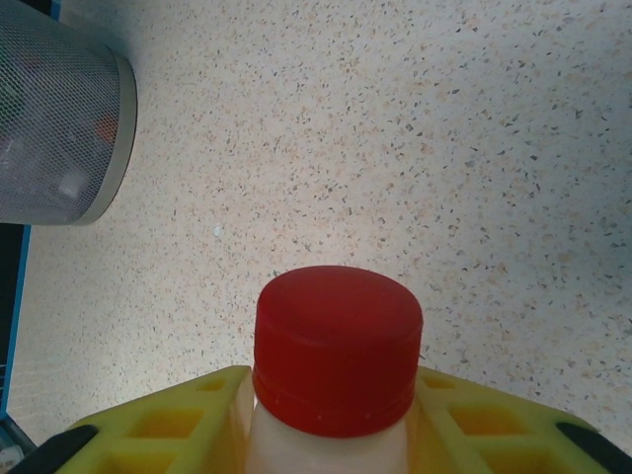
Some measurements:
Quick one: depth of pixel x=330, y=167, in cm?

23.8

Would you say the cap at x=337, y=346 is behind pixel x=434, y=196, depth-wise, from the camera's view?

No.

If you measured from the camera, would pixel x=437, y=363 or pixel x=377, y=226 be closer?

pixel x=437, y=363

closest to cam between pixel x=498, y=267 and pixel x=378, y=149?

pixel x=498, y=267

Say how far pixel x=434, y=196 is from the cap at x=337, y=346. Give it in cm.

14.9

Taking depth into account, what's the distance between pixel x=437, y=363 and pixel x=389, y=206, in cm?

8.4

